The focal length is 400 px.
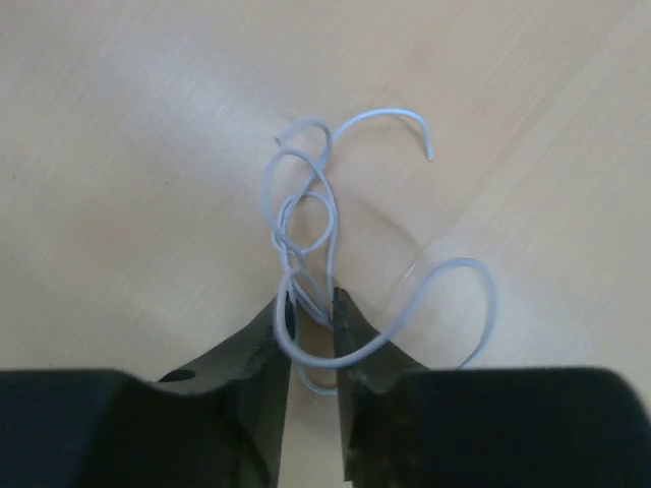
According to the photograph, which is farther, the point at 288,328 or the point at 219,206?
the point at 219,206

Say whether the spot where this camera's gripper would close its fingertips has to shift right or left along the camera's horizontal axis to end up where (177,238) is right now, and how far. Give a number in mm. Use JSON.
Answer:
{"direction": "left", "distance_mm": 49}

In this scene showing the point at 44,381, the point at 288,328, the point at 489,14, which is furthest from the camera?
the point at 489,14

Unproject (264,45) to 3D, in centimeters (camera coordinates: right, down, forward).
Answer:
(-2.2, -7.1, 14.0)

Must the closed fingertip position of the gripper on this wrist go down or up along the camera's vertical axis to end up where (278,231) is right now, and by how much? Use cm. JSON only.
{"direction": "up", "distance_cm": 2.5}

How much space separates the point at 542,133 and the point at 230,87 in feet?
0.370

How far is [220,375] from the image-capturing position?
0.073m

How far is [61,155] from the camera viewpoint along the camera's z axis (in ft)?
0.468

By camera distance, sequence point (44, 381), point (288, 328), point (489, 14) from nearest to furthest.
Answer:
point (44, 381)
point (288, 328)
point (489, 14)

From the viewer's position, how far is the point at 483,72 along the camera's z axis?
14.2 cm

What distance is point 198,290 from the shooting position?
14.8 centimetres

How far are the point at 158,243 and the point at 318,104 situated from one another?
0.252ft

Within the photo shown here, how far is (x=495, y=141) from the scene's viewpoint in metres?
0.144

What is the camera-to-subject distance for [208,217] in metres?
0.145

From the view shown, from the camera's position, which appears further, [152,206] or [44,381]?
[152,206]

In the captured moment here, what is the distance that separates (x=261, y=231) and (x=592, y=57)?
13.4cm

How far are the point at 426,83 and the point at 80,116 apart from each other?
123 millimetres

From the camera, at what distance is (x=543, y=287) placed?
149 millimetres

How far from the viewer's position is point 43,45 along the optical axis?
139mm

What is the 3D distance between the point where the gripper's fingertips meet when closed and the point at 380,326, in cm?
2.7

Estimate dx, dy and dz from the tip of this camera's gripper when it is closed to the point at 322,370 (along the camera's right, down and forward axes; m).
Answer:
(0.003, 0.027, 0.002)

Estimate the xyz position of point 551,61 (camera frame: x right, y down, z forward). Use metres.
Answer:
(0.080, -0.066, 0.142)

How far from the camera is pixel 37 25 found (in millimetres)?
138

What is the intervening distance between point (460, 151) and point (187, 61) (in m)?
0.102

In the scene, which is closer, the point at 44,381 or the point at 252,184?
the point at 44,381

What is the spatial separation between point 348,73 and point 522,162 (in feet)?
0.230

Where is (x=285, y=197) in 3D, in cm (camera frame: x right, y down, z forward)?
(-1.5, -1.8, 14.4)
